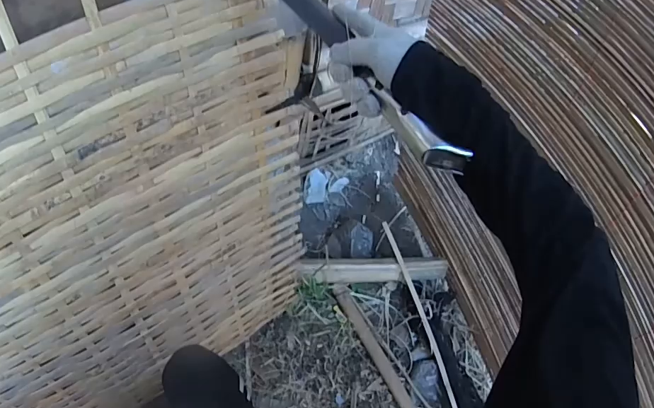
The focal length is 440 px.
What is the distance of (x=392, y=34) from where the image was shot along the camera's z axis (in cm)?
40.5

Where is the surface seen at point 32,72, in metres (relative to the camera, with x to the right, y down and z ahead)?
(-0.318, -0.159, 0.391)

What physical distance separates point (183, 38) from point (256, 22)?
0.127 metres

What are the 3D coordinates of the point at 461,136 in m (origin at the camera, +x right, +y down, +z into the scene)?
(0.122, -0.060, 0.375)

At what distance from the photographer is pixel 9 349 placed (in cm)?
52.1

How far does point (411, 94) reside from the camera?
1.250ft

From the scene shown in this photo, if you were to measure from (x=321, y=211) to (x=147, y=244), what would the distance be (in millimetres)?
647

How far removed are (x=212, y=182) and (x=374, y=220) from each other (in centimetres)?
66.0

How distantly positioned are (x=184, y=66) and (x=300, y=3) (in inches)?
7.10

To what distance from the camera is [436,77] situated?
1.224 ft

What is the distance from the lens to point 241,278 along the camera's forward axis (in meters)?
0.868

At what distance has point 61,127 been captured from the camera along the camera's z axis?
0.449m

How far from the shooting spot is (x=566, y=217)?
1.072 ft

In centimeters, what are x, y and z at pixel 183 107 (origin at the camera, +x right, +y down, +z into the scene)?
(-19.3, -13.7, 57.2)

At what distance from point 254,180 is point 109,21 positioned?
1.245 feet

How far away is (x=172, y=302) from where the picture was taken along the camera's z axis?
0.745m

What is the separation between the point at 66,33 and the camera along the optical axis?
40.3 cm

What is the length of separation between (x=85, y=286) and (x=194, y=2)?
448 millimetres
